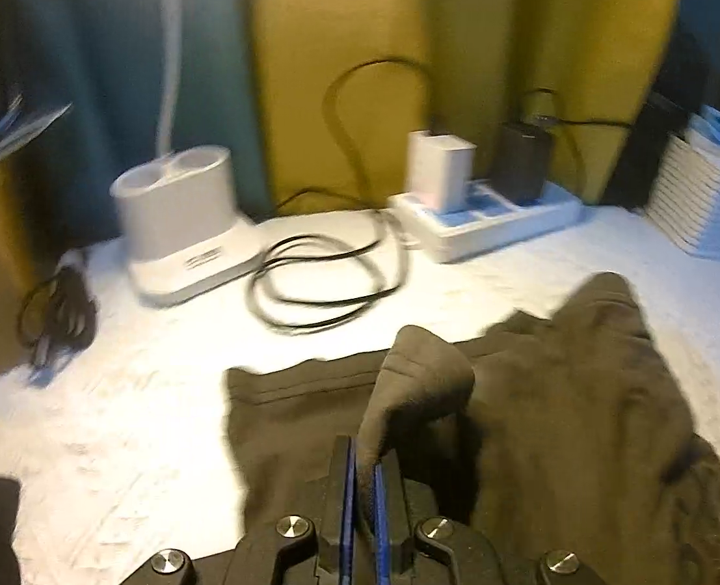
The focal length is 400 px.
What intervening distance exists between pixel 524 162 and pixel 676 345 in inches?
7.55

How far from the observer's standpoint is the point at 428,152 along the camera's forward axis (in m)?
0.288

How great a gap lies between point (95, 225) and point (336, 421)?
10.89 inches

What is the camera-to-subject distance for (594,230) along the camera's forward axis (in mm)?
356

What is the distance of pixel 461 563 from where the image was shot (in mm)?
58

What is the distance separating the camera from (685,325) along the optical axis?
0.829 feet

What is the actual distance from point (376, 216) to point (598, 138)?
24.4 centimetres

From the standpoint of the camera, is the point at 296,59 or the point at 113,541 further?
the point at 296,59

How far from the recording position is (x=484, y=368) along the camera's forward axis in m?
0.198

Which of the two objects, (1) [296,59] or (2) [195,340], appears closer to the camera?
(2) [195,340]

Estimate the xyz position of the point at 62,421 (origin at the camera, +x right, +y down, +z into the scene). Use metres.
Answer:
(-0.174, 0.067, 0.175)

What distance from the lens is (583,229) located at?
35.6 cm

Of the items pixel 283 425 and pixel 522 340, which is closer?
pixel 283 425

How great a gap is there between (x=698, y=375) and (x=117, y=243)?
489mm

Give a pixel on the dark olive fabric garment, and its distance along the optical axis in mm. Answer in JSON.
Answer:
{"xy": [562, 412], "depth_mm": 168}

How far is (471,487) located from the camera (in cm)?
14.4

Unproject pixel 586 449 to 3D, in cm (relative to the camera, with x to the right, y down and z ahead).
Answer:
(10.4, 6.8, 15.0)

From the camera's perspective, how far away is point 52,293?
0.716 ft
